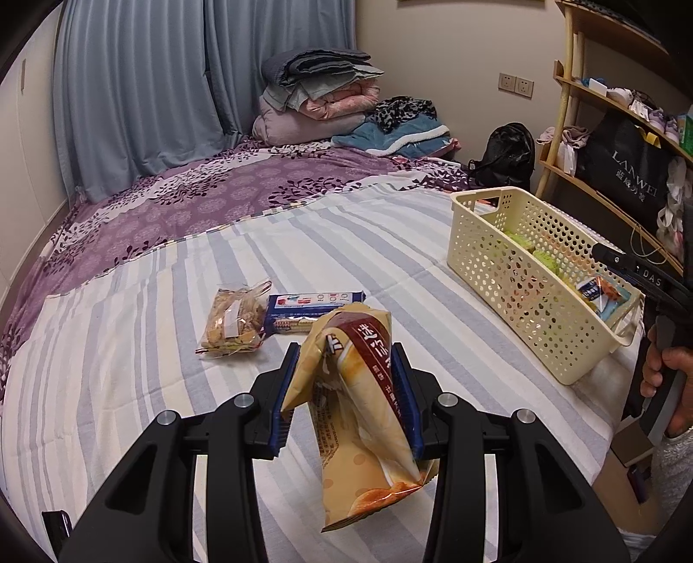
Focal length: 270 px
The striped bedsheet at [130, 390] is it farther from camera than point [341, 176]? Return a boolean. False
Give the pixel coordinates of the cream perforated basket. [520, 299]
